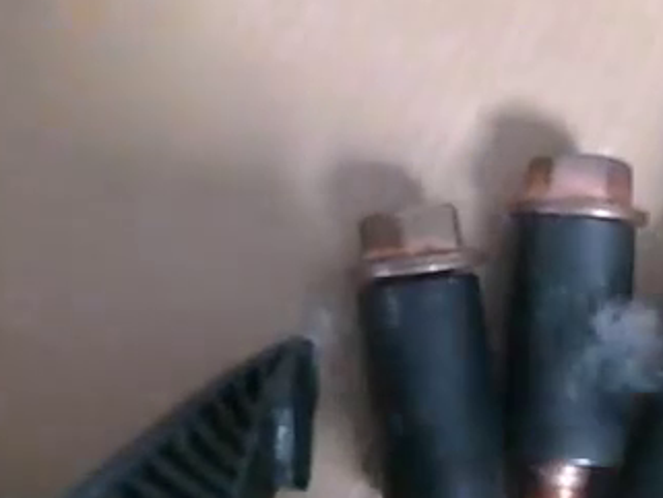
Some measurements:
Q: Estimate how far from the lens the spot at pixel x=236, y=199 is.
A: 14.2 centimeters
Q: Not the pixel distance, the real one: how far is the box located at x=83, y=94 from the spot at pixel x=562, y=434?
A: 8.6 centimeters
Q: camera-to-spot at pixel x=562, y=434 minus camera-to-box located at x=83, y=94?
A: -2.1 centimeters
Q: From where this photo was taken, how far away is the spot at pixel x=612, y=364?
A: 12.5 centimeters
